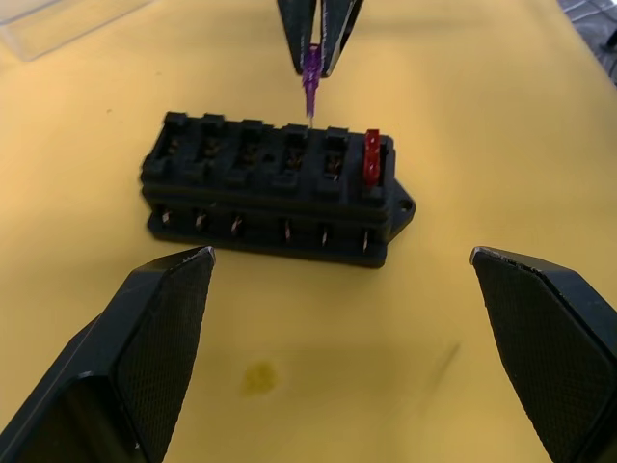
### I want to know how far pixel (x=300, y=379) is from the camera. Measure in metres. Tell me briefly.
Pixel (x=300, y=379) sits 0.122 m from the camera.

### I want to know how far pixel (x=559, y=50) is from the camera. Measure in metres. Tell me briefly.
Pixel (x=559, y=50) sits 0.216 m from the camera.

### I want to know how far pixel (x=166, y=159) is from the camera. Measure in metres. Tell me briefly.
Pixel (x=166, y=159) sits 0.135 m from the camera.

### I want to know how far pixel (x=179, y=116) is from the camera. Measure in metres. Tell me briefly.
Pixel (x=179, y=116) sits 0.146 m from the camera.

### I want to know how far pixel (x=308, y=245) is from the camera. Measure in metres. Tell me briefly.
Pixel (x=308, y=245) sits 0.141 m from the camera.

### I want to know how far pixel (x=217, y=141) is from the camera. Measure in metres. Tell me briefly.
Pixel (x=217, y=141) sits 0.146 m from the camera.

